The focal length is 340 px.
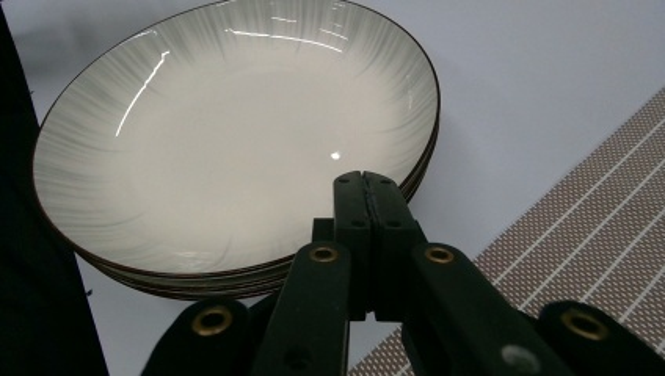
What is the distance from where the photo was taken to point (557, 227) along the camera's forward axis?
0.151 meters

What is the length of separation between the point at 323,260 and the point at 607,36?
0.902ft

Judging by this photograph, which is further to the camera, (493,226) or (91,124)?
(91,124)

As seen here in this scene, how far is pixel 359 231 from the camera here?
79 mm

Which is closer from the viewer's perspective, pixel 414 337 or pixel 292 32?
pixel 414 337

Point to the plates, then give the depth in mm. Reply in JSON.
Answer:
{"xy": [204, 141], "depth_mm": 194}

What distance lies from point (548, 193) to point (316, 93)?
0.134 m

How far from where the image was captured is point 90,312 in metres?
0.178

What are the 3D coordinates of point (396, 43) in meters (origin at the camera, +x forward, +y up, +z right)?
(0.177, 0.076, 0.034)

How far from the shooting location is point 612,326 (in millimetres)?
54

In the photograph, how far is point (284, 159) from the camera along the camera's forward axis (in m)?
0.183

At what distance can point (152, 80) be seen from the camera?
0.200 meters

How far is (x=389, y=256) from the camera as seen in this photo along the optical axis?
0.078m

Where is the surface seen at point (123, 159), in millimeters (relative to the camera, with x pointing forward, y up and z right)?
(181, 16, -111)

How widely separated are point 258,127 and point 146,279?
113 millimetres

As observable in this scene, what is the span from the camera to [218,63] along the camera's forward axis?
8.46 inches

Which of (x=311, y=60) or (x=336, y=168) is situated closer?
(x=336, y=168)

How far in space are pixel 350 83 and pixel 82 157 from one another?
5.67 inches
